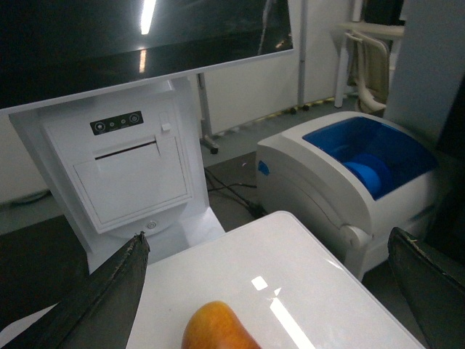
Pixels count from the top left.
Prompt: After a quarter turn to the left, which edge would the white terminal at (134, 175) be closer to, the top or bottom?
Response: bottom

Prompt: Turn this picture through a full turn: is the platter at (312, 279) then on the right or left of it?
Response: right

